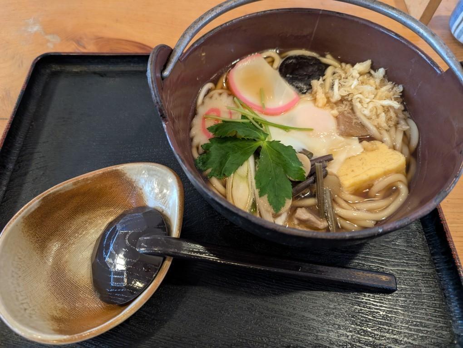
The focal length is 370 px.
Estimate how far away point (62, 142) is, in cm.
29.4
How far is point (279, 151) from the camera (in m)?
0.234
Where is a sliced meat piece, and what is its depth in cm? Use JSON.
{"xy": [309, 219], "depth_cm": 22.9}
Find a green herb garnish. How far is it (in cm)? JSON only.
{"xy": [242, 149], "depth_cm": 23.8}
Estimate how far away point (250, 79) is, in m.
0.285
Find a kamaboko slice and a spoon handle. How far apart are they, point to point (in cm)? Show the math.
Kamaboko slice: pixel (261, 86), depth ≈ 28.4 cm
Spoon handle: pixel (264, 263), depth ≈ 22.1 cm
Offset in the image plane ≈ 12.0 cm
Depth offset = 28.4 − 22.1 = 6.3 cm
Straight-line distance = √(offset in the image plane² + depth offset²) = √(12.0² + 6.3²) = 13.6 cm
